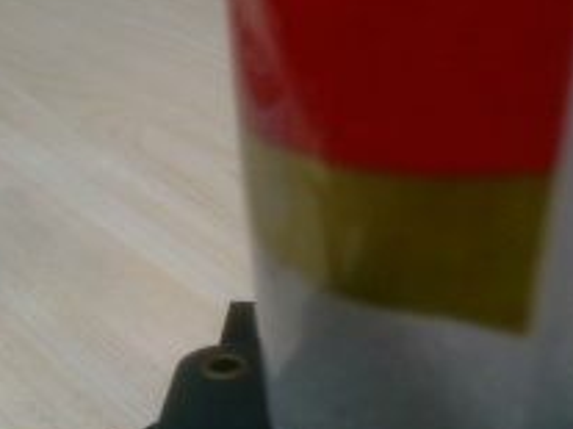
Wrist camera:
Input: Determine whether pixel x=48, y=314 is located at a distance greater than 400 mm from the camera. True or false?
Output: false
Input: Which sits closer to the camera, pixel x=51, y=103 or pixel x=128, y=272, in this frame?
Output: pixel x=128, y=272
Input: What's the distance from my viewpoint to pixel x=31, y=291 (millimetres)? A rough figure will do. Digits only.
Output: 227
Input: Find the depth of pixel x=37, y=184. [millimetres] A rough figure will do. Digits only.
Output: 285
Input: At what distance from the camera does pixel x=76, y=231 appear (millimetres)? A rough figure will do. Digits only.
Output: 257
Input: Report the depth value at pixel x=125, y=294. [millimetres] A rough figure will do. Digits only.
Output: 225
Input: Pixel x=125, y=294 to pixel x=48, y=314, how far (millimetres)? A rough figure will do. Digits only.
Output: 27
